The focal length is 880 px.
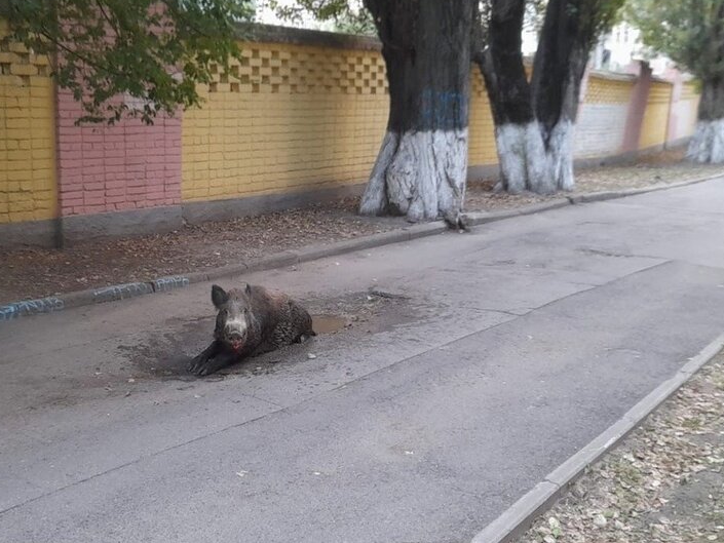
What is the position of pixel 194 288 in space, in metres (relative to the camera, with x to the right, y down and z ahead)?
(-1.78, 0.18, 9.22)

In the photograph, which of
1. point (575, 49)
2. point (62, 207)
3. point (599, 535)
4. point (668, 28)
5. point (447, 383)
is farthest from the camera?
point (668, 28)

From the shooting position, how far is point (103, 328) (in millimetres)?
7555

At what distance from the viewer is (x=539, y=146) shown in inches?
720

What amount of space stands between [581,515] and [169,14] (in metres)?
6.30

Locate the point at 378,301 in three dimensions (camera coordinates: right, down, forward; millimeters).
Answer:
(162, 310, 9121)

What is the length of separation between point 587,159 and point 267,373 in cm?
2146

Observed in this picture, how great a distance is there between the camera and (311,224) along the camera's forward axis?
13064mm

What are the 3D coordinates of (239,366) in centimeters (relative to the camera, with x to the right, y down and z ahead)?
(-96, 75, 677)

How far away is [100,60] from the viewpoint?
9.03 meters

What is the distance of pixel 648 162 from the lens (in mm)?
29866

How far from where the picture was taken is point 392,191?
13945 mm

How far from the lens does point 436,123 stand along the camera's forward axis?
13751 mm

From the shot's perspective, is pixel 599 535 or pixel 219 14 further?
pixel 219 14

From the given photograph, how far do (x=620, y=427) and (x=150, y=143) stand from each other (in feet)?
25.1

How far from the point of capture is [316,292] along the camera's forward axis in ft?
30.8

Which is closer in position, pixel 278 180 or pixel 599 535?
pixel 599 535

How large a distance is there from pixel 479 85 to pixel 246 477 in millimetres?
16554

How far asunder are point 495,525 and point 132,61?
20.7 feet

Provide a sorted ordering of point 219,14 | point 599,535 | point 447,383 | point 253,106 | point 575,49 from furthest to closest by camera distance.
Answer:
point 575,49, point 253,106, point 219,14, point 447,383, point 599,535

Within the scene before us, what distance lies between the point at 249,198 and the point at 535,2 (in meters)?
11.0

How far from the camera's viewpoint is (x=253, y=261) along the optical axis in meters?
10.3

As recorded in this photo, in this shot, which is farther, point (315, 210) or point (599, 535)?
point (315, 210)
